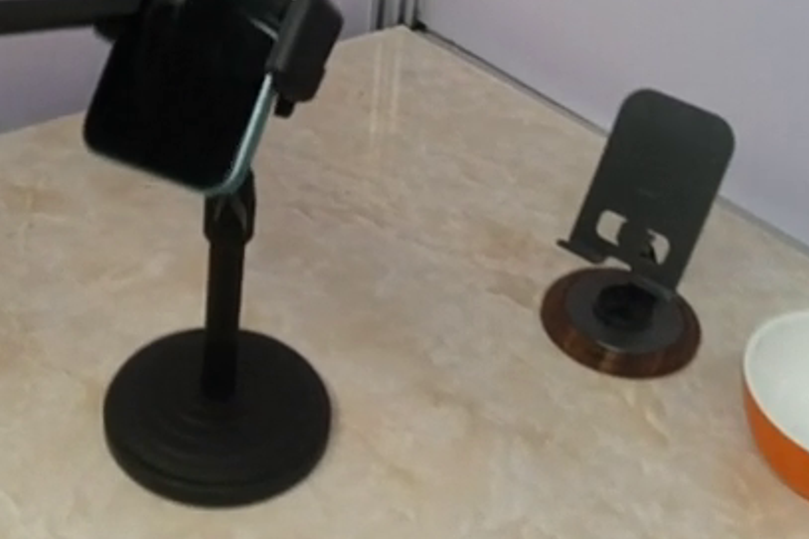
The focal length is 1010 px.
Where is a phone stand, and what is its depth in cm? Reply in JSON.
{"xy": [617, 319], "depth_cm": 55.3}
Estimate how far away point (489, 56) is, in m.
0.898
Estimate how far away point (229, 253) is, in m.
0.433
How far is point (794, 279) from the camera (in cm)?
60.3
